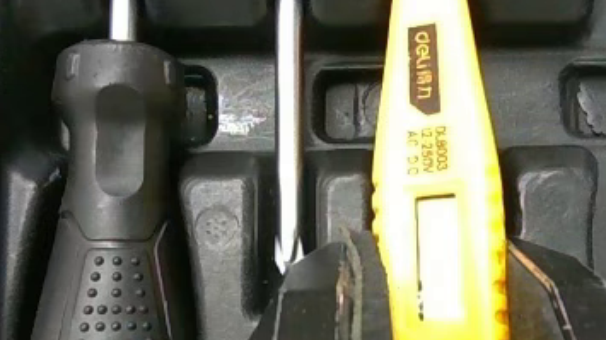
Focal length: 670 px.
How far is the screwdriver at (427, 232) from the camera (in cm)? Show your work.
Real size ≈ 1.8 cm
Opposite edges: (376, 236), (502, 227)
Size in pixels = √((502 - 376)² + (236 - 227)²) = 126 px
Depth = focal length · real size / size in pixels = 670 · 1.8 / 126 = 9.6 cm
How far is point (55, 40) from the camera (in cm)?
11.2
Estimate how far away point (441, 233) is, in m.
0.093
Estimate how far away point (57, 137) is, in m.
0.113
